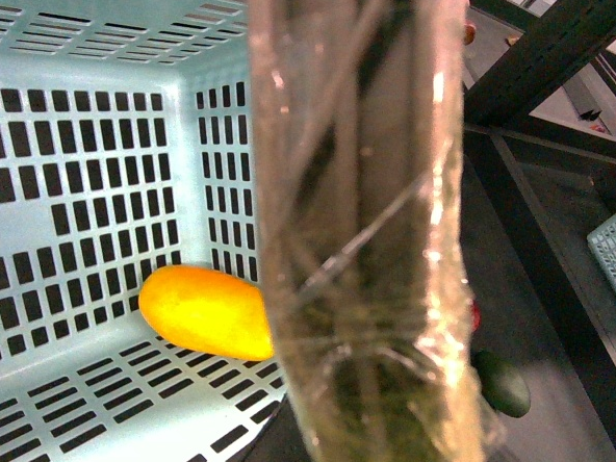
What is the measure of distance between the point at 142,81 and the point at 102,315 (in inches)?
7.20

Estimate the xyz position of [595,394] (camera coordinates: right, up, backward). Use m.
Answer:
(0.531, -0.302, -0.745)

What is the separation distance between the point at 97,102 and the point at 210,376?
20.7 cm

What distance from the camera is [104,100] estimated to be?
296 mm

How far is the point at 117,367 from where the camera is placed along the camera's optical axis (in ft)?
0.98

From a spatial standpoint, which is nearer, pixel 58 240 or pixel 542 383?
pixel 58 240

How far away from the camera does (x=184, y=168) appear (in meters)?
0.34

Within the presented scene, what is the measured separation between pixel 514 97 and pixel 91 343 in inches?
36.54

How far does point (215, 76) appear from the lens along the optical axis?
297mm

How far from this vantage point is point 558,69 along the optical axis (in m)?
0.83

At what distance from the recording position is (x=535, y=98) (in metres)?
0.92

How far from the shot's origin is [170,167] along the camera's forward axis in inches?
13.45

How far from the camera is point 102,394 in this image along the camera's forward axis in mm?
276

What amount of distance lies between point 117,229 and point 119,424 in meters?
0.14

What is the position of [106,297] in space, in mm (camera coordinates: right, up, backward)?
(-159, -52, -329)

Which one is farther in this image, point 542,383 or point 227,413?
point 542,383
